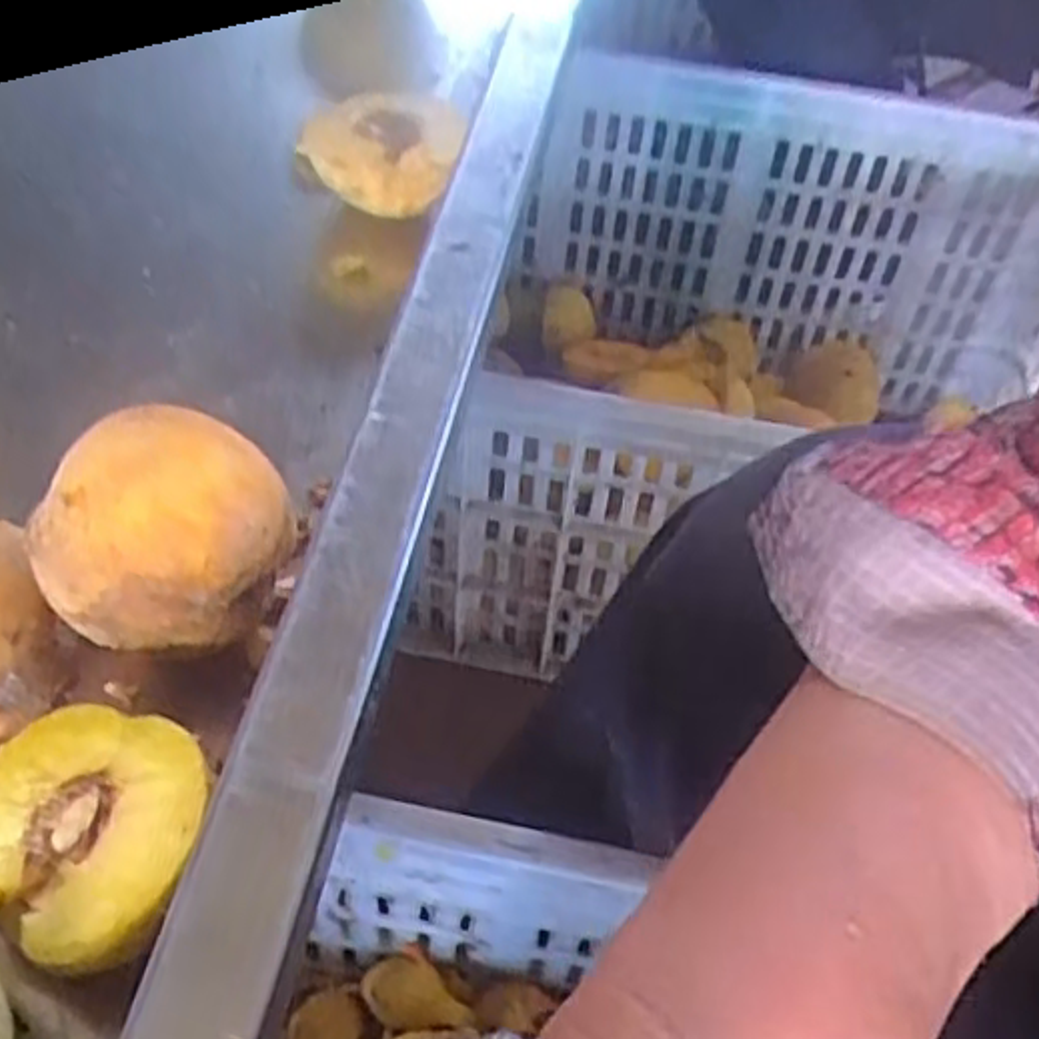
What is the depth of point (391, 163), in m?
0.446
